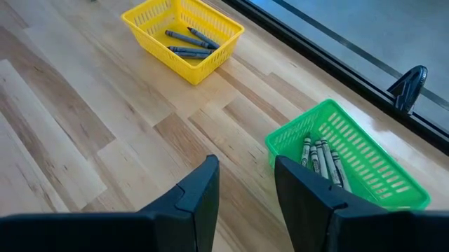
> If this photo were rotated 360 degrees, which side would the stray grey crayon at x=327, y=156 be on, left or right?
right
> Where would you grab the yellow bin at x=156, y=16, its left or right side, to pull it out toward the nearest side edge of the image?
left
